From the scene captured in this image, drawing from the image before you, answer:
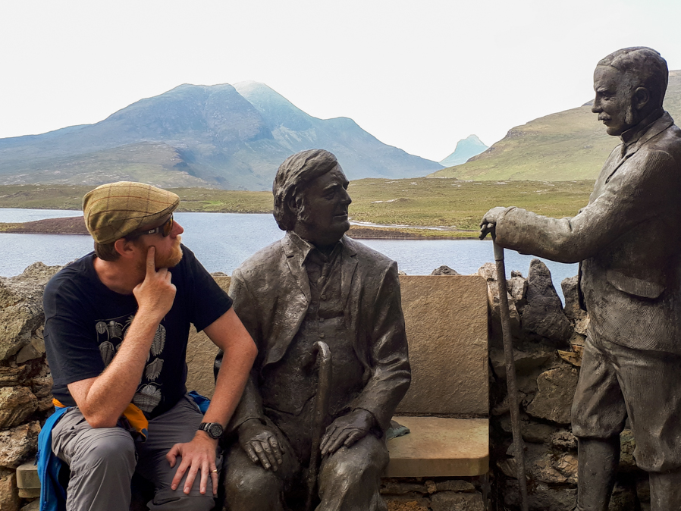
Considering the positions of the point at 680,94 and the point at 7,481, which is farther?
the point at 680,94

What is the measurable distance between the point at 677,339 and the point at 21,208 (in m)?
5.19

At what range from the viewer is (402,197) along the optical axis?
17.2 feet

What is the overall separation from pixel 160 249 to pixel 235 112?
196 inches

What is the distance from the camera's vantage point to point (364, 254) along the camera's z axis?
2755 mm

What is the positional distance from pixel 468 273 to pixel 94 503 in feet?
6.90

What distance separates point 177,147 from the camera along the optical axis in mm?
6337

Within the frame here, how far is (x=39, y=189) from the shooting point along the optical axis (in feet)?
20.0

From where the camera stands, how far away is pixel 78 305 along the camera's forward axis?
2.39 meters

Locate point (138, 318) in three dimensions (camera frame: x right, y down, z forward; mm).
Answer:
(-664, 208, 2296)

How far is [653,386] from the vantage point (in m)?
2.61

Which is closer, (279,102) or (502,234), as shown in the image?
(502,234)

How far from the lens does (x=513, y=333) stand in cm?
344

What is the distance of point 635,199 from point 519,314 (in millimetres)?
1081

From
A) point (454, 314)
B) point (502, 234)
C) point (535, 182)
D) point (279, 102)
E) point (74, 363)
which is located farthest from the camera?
point (279, 102)

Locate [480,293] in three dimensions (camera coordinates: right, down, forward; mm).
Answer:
(717, 192, 3369)

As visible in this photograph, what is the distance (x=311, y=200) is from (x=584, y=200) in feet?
10.0

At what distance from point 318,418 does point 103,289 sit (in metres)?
0.90

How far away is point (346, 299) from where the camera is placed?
2.69 metres

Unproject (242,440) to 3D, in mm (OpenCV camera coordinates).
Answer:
(-350, 666, 2483)

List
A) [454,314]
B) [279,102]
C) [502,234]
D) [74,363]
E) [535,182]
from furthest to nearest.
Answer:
[279,102] > [535,182] > [454,314] > [502,234] > [74,363]

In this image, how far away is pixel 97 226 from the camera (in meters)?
2.33
